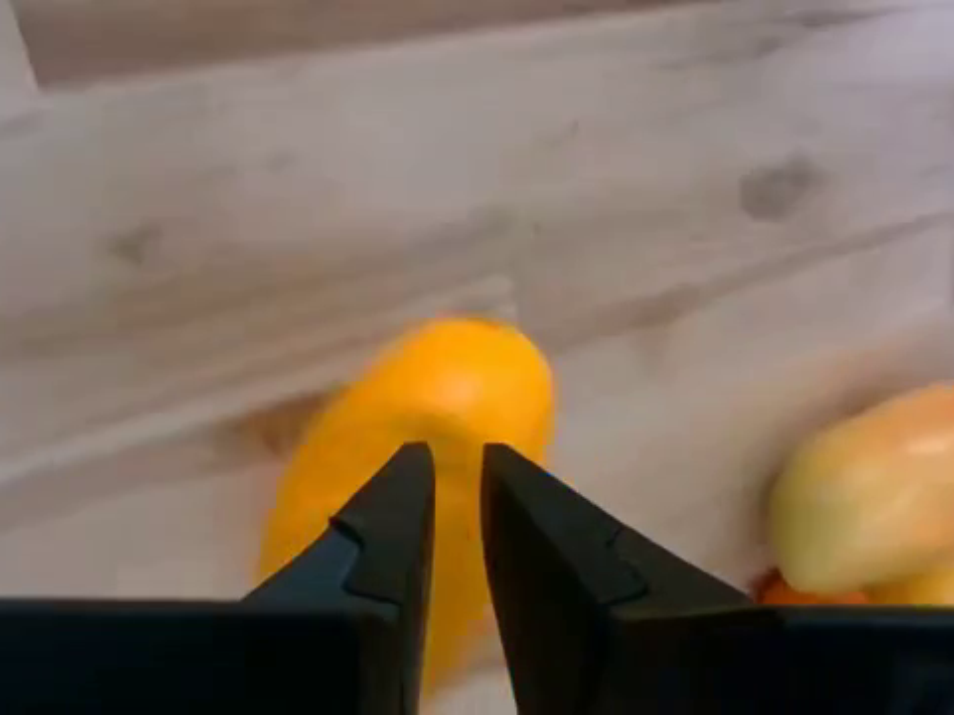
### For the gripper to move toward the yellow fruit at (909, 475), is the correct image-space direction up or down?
down

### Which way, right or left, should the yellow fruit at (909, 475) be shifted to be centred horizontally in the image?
left

